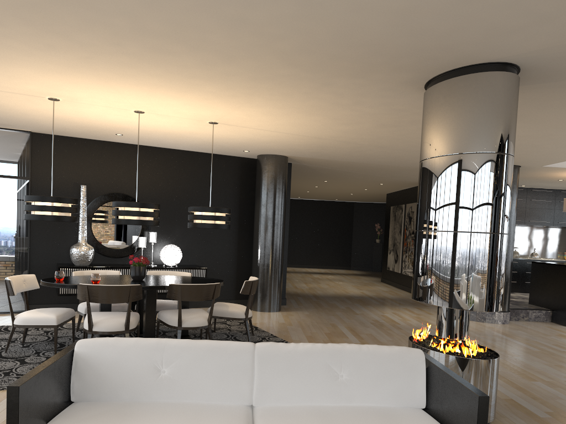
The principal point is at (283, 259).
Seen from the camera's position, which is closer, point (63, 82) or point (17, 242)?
point (63, 82)

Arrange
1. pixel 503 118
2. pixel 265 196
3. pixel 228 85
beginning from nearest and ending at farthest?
pixel 503 118
pixel 228 85
pixel 265 196

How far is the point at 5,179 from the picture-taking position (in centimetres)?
719

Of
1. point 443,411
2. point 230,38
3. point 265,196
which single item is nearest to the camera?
point 443,411

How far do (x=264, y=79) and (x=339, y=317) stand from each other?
197 inches

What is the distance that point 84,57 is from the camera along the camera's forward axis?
3.89 meters

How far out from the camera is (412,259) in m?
12.4

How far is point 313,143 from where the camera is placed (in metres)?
7.15

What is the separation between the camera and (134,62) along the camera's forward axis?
3947mm

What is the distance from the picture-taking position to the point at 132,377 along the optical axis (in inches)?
102

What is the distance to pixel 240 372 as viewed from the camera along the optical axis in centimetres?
263

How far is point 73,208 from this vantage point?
528 centimetres

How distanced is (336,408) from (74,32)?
3036 mm

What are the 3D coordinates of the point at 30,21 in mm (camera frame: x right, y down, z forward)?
(-1670, -1573, 3229)

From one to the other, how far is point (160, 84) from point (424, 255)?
2.86 metres

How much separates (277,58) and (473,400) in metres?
2.80

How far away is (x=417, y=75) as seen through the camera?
3944 mm

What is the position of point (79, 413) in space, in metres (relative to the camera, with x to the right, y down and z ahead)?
(-0.98, 0.75, 2.36)

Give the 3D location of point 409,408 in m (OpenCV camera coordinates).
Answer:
(0.70, 0.83, 2.69)

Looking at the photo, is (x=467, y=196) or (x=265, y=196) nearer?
(x=467, y=196)

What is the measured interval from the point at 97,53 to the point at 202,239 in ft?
16.4

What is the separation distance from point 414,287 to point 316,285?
9.04 m

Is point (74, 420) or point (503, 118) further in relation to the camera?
point (503, 118)
